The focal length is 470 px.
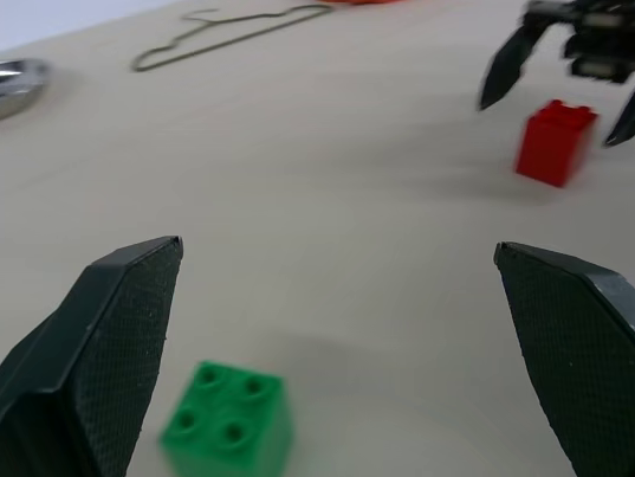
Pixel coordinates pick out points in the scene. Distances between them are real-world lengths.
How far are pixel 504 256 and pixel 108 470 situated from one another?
8.5cm

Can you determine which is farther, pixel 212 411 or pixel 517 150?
pixel 517 150

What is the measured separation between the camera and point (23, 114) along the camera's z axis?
1.540 ft

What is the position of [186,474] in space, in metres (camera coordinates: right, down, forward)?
(-0.042, 0.076, 0.150)

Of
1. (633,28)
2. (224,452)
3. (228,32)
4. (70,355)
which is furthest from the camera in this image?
(228,32)

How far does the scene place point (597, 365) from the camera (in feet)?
0.231

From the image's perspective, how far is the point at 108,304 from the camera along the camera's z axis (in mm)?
67

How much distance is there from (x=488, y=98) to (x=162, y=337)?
12.38 inches

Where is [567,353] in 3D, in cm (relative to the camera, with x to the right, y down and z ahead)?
(4.1, 1.9, 7.7)

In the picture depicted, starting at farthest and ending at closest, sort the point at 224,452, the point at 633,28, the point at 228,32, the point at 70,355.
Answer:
the point at 228,32 > the point at 633,28 > the point at 224,452 > the point at 70,355

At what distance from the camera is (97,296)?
6.8cm

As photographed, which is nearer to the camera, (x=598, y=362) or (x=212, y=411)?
(x=598, y=362)

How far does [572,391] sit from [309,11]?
70.3 centimetres

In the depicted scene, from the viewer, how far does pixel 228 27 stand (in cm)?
65.0

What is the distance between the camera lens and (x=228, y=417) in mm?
145

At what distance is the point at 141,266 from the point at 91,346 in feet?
0.066

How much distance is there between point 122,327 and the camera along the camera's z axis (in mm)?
70

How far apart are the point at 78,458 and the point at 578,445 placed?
74 millimetres

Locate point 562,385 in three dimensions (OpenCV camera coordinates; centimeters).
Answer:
(4.0, 2.4, 7.8)

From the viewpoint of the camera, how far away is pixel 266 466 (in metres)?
0.148

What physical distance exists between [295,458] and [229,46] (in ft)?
1.717

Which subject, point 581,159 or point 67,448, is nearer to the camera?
point 67,448

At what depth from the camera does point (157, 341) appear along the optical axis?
0.283ft
